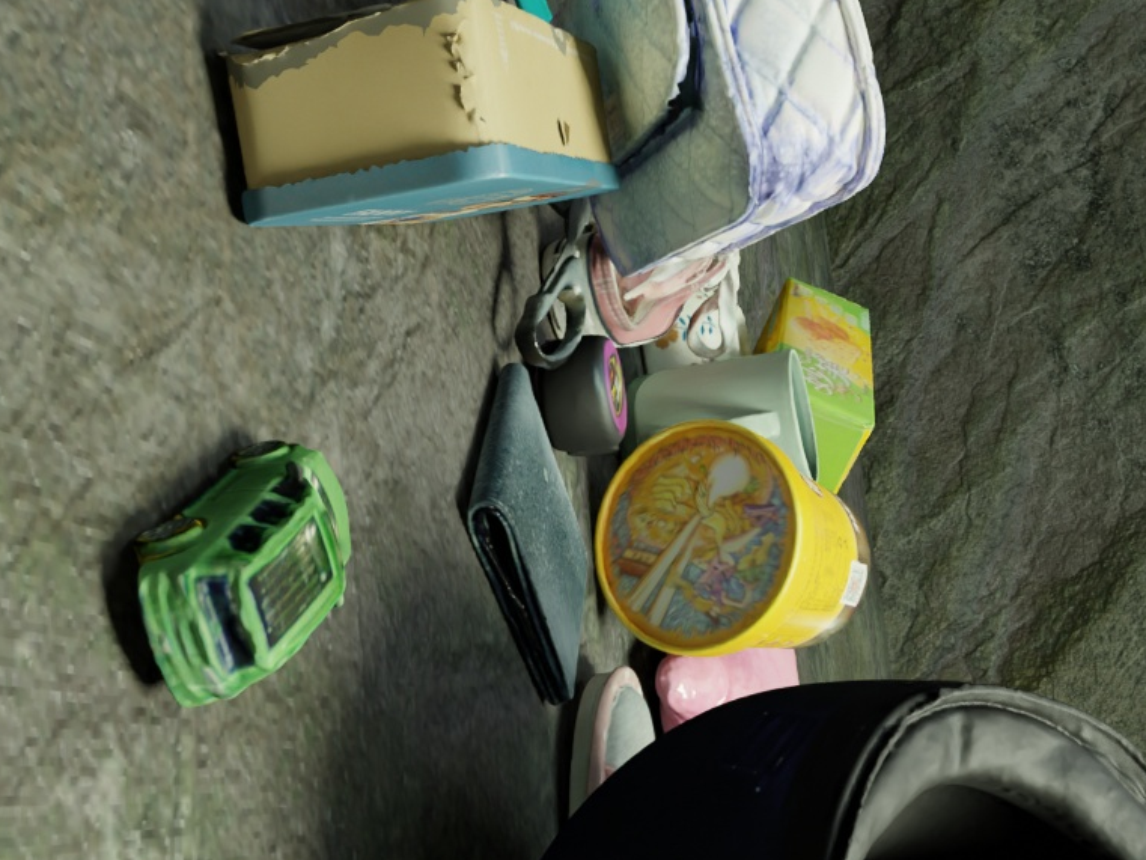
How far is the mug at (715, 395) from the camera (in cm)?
80.4
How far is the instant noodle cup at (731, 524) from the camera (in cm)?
72.7
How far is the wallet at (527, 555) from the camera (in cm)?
60.4
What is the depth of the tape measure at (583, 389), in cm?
66.5
